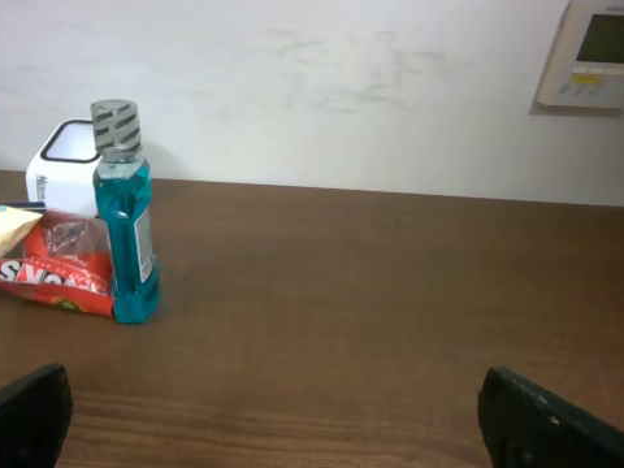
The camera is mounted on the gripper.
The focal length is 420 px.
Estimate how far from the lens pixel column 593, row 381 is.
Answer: Around 351 millimetres
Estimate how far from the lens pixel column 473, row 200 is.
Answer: Around 655 millimetres
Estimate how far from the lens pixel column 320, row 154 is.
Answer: Around 618 millimetres
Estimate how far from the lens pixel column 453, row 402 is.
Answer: Around 315 millimetres
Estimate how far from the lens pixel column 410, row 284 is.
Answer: Around 442 millimetres
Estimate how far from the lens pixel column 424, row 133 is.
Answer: Around 612 millimetres
